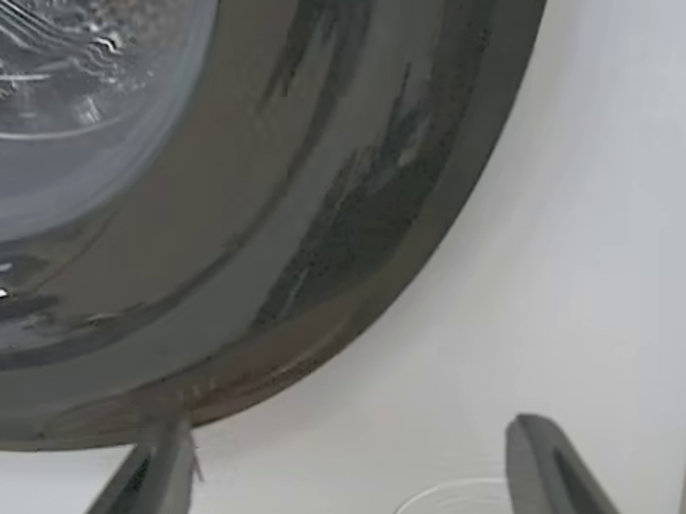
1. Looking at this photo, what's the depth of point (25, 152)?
About 29.2 cm.
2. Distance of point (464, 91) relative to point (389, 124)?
About 2.3 cm.
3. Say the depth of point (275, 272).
About 25.9 cm.
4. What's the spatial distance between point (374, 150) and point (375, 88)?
About 2.0 cm.
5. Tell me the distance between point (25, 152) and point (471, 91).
About 17.3 cm.
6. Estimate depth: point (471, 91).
About 22.0 cm.
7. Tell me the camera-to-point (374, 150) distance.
About 23.1 cm.
